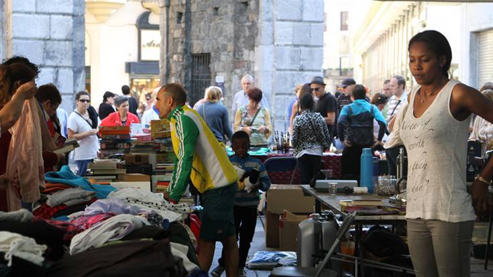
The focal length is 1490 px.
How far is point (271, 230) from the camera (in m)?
15.493
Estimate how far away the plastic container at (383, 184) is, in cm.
1085.7
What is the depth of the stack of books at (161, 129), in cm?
1576.7
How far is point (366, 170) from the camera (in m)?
11.411
